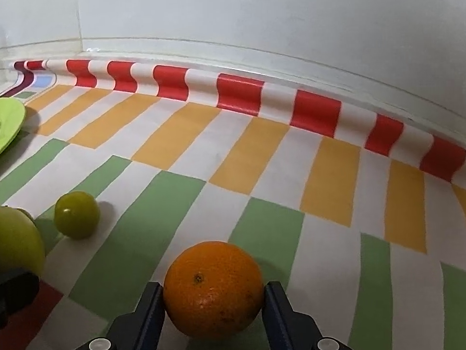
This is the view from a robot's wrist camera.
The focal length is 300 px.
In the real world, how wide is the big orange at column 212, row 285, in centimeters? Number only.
3.8
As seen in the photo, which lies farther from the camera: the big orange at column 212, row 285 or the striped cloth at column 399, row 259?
striped cloth
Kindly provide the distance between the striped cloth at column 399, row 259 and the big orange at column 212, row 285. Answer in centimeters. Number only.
13.6
